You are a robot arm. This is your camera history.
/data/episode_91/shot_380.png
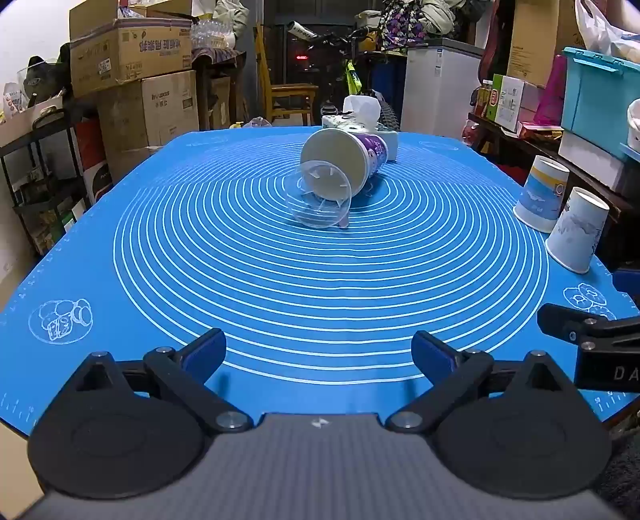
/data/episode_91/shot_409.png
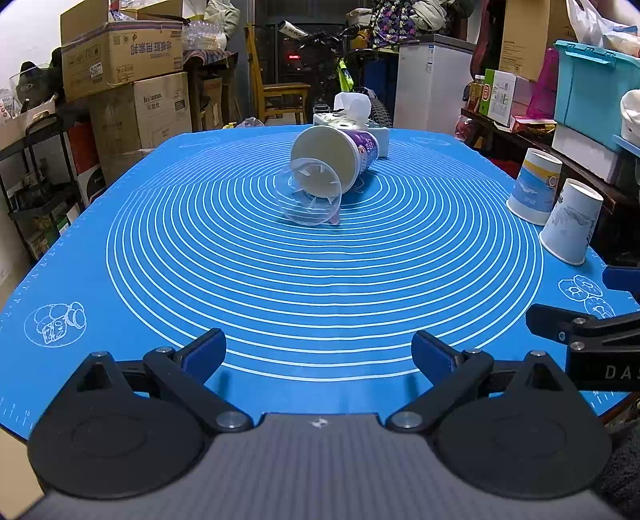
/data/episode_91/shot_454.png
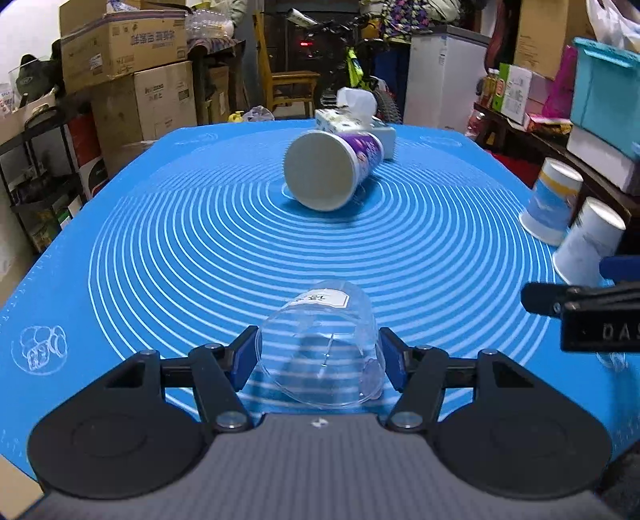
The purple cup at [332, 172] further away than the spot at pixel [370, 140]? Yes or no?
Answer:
no
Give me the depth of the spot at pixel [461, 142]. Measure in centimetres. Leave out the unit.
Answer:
53.2
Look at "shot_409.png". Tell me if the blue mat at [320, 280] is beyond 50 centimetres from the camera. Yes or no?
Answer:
no
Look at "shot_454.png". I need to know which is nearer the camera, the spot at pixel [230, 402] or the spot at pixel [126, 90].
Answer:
spot at pixel [230, 402]
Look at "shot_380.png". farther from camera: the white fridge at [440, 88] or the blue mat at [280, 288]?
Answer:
white fridge
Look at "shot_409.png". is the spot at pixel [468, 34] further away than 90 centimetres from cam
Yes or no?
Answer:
yes
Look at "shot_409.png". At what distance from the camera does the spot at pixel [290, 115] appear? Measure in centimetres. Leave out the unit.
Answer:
222.5
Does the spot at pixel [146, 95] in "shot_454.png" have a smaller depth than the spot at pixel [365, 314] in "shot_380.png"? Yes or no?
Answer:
no
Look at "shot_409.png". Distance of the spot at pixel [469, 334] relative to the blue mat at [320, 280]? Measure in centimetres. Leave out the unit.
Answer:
11.3
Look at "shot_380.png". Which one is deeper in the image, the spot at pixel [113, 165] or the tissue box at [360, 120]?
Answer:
spot at pixel [113, 165]
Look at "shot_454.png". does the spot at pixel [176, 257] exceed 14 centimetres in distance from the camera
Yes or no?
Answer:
yes
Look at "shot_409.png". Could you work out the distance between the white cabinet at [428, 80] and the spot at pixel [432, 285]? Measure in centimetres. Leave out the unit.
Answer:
148.4
